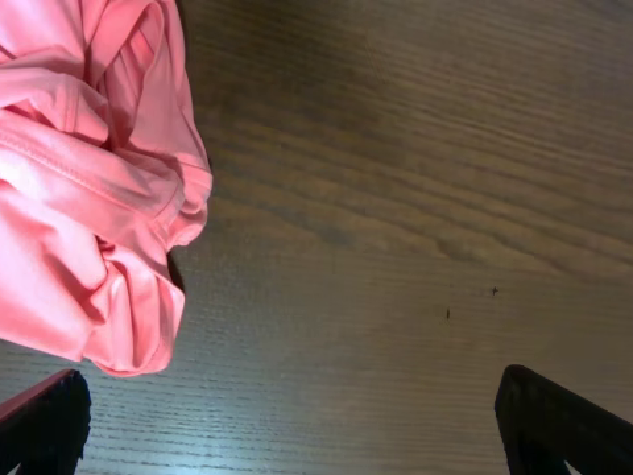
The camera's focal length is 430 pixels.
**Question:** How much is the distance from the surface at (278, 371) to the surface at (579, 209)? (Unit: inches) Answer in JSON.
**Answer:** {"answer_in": 9.6}

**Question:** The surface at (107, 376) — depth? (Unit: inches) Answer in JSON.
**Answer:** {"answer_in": 8.9}

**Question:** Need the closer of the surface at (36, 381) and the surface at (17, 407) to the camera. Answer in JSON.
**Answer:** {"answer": "surface at (17, 407)"}

